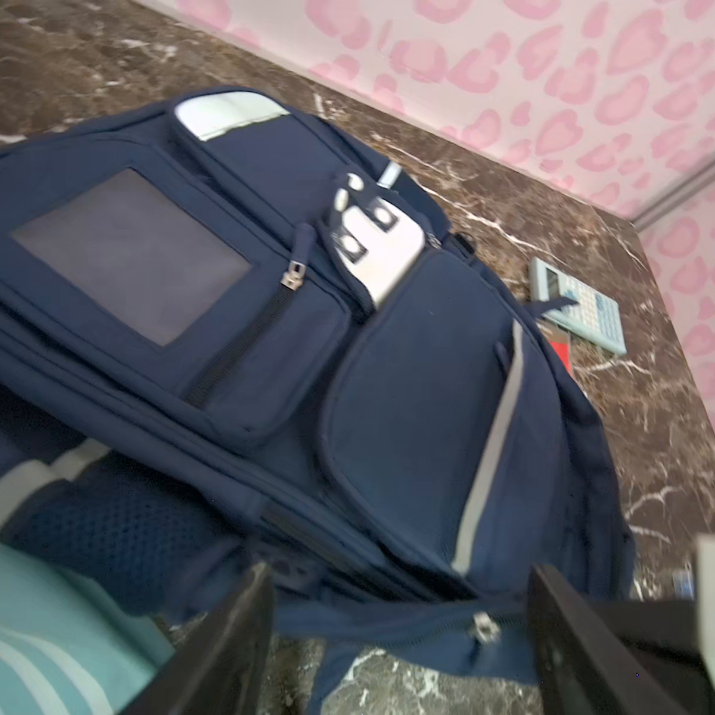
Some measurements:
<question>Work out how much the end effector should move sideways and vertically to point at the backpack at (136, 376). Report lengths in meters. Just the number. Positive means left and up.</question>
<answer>[0.117, 0.000]</answer>
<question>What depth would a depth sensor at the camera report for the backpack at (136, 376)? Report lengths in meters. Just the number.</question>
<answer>0.178</answer>
